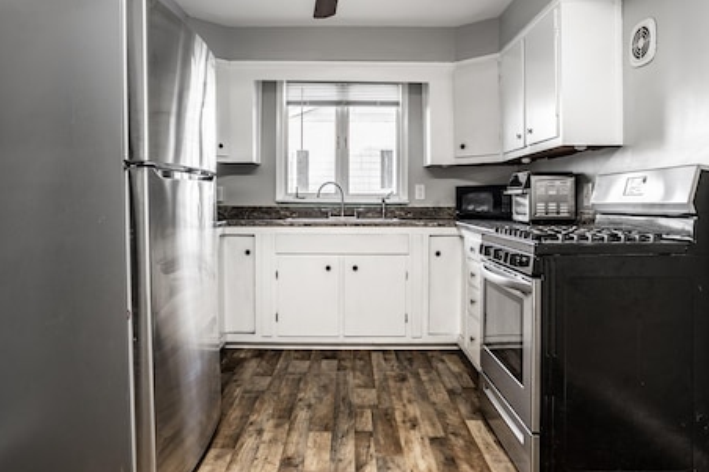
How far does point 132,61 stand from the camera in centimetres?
153

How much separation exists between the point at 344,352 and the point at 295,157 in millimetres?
1634

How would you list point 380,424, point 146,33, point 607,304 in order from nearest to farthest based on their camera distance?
point 146,33
point 607,304
point 380,424

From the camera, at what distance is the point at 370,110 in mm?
4238

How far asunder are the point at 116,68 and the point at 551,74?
2.23 m

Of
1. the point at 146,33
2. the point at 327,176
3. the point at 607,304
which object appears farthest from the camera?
the point at 327,176

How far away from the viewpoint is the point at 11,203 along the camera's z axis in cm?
158

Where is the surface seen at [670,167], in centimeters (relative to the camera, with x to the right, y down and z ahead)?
(129, -29, 214)

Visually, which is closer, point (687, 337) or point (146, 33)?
point (146, 33)

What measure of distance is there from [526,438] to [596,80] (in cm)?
181

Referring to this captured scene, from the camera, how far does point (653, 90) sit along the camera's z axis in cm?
238

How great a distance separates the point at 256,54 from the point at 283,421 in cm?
272

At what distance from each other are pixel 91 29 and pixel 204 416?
152 cm

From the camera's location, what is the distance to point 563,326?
1.89 metres

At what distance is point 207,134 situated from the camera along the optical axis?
214 cm

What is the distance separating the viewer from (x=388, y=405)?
2.69m

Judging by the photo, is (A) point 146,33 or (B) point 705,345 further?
(B) point 705,345

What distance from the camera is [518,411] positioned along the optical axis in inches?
80.6

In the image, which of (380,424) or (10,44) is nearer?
(10,44)

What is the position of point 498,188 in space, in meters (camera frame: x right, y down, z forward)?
(1.10, -0.37, 4.00)

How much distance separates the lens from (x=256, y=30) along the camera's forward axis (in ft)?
12.8

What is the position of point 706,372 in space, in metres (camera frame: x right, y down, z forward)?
(1.26, 0.49, 1.93)

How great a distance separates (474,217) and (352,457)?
7.87 feet
